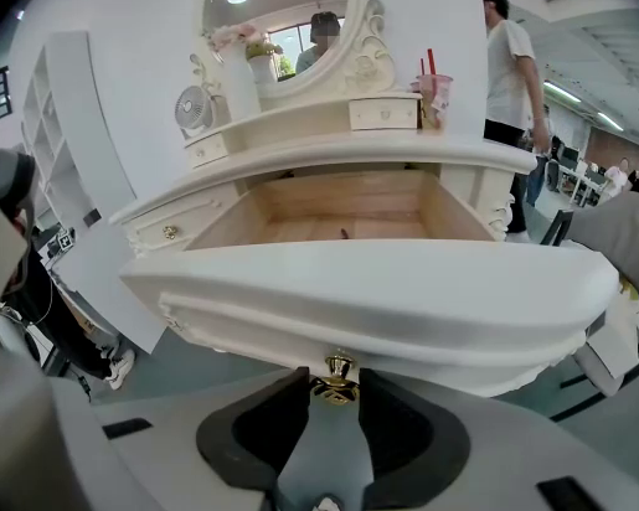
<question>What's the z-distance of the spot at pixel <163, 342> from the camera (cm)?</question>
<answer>94.2 cm</answer>
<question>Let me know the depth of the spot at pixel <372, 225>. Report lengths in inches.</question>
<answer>12.4 in</answer>
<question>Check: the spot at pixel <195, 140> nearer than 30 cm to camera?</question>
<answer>no</answer>
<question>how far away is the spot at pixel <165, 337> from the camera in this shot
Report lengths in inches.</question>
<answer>38.2 in</answer>
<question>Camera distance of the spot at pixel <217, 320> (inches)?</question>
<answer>5.0 in</answer>
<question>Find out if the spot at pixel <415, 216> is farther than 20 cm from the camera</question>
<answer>yes</answer>
